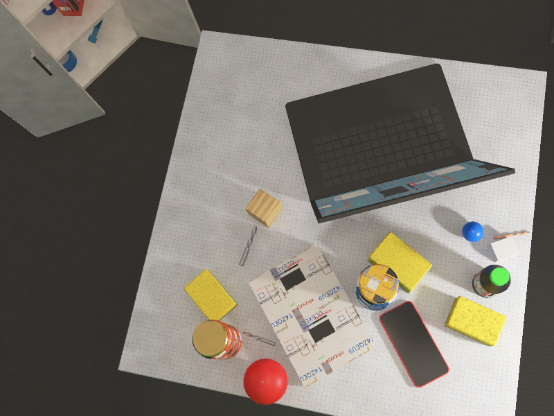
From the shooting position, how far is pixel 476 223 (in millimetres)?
1126

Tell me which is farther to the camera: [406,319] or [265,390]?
[406,319]

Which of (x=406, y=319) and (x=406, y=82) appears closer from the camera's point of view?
(x=406, y=319)

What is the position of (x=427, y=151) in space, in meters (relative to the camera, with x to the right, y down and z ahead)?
(0.301, -0.113, 1.195)

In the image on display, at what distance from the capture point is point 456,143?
3.915 ft

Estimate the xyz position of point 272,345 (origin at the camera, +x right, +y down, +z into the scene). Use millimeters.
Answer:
(-9, 262, 1137)

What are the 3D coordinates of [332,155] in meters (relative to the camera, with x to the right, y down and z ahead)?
(0.112, -0.106, 1.213)

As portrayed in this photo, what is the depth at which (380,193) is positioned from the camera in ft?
3.51

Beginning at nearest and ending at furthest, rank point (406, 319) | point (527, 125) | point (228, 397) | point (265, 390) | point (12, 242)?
point (265, 390), point (406, 319), point (527, 125), point (228, 397), point (12, 242)

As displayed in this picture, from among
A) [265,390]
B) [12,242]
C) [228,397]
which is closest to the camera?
[265,390]

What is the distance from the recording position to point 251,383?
1.06 meters

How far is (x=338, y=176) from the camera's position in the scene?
1201mm

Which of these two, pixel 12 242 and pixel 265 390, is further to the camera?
pixel 12 242

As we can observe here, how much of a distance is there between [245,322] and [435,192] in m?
0.44

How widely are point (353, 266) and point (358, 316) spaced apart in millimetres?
103

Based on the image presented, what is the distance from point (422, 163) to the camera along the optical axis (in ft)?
3.90

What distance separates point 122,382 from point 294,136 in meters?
1.18

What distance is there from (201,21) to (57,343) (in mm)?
1294

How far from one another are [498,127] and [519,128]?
4.2 centimetres

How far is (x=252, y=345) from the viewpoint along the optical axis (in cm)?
114.5

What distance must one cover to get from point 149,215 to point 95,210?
0.20m

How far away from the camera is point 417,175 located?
3.793ft

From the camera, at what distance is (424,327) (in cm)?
111.3
